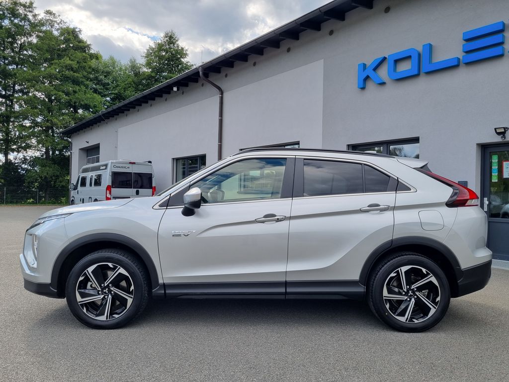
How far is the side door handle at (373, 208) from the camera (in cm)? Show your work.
Opposite edges: (360, 208), (390, 207)
Actual size: about 26.3 cm
Size in the image = sqrt((390 - 360)^2 + (208 - 207)^2) = 30 px
Focal length: about 380 px
Distance from the camera = focal length * actual size / size in the image = 380 * 26.3 / 30 = 333.1 cm
